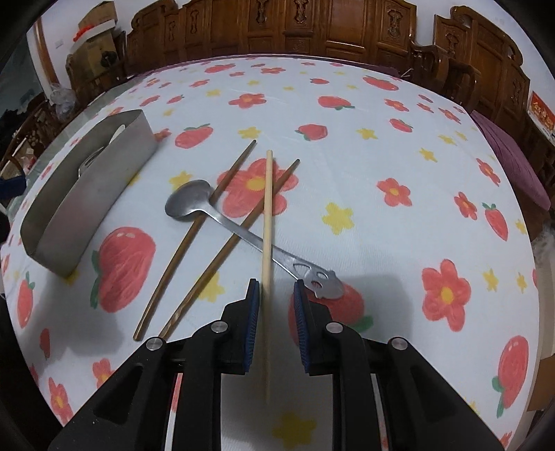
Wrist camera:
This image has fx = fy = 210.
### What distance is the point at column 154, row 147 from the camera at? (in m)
approx. 0.217 metres

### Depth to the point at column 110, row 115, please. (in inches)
approx. 13.8 inches

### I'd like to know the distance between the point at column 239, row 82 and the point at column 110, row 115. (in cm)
approx. 35.0 centimetres

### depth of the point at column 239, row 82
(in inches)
approx. 12.7 inches

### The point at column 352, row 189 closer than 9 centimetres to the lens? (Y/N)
N

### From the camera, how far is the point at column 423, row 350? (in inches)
approx. 4.0 inches

